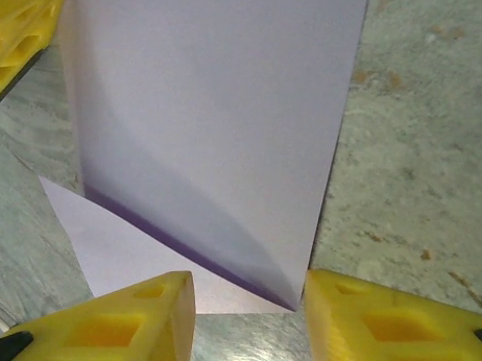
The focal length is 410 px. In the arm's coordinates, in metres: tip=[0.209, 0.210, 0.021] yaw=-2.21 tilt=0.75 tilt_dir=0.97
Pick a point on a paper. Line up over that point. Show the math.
Paper: pixel (213, 18)
Going straight down, the gripper lands at: (277, 267)
Gap right in the picture ~ -0.016 m
Gap up in the picture ~ 0.058 m
Picture right, in the arm's axes = (cos(yaw), sin(yaw)) = (cos(-2.21), sin(-2.21)) = (-0.597, -0.803)
Picture up, in the arm's axes = (-sin(yaw), cos(yaw)) = (0.803, -0.597)
Move = gap right * picture right + gap up * picture up = -0.016 * (-0.597, -0.803) + 0.058 * (0.803, -0.597) = (0.056, -0.022) m
New position = tip + move = (0.209, 0.210) + (0.056, -0.022) = (0.265, 0.188) m
Length of the move = sqrt(0.056**2 + (-0.022)**2) = 0.060 m
Lined up before the move (within 0.02 m)? 0.060 >= 0.02, so no
